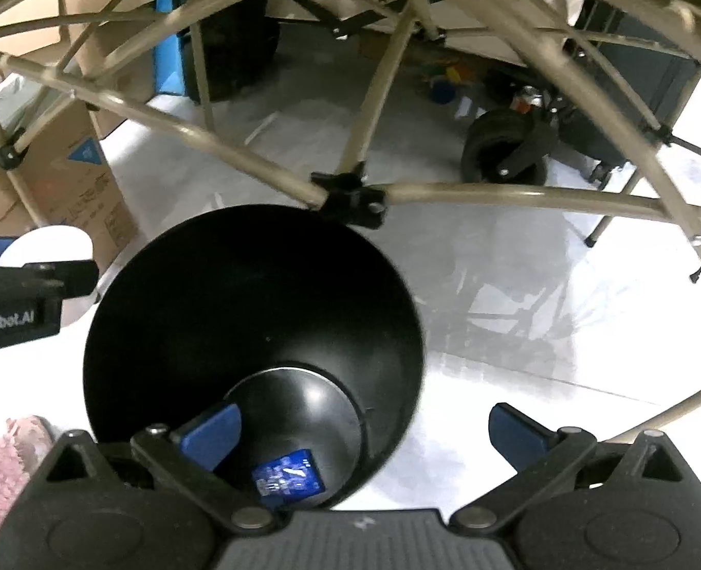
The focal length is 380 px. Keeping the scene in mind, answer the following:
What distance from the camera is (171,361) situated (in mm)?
311

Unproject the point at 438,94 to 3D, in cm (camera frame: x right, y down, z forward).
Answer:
(22.9, -51.3, 91.8)

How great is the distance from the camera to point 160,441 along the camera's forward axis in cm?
7.7

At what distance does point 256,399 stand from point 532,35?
0.462 metres

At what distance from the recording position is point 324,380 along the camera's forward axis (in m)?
0.475

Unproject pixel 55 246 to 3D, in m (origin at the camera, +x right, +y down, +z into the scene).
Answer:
(-0.152, -0.023, 0.153)

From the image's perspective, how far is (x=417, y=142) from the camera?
80.2cm

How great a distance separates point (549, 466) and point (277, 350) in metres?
0.403

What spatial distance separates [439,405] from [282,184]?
1.217ft

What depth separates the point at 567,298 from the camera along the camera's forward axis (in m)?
0.595

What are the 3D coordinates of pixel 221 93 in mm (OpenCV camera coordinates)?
(-336, -502, 869)

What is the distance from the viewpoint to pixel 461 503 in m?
0.405

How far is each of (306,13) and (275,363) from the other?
63.1 centimetres

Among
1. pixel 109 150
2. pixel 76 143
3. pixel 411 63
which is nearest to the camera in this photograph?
pixel 76 143

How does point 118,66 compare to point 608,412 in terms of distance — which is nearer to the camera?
point 118,66

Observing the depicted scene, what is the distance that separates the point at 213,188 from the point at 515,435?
0.701 metres

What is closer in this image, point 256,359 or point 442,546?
point 442,546

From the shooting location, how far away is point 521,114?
600 mm

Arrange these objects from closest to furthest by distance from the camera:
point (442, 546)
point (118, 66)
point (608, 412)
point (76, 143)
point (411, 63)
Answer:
1. point (442, 546)
2. point (118, 66)
3. point (76, 143)
4. point (608, 412)
5. point (411, 63)

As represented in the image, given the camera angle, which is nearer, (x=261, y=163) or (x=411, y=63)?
(x=261, y=163)

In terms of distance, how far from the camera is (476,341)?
0.537 m

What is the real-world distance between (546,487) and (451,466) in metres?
0.428

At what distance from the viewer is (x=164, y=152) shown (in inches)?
29.52
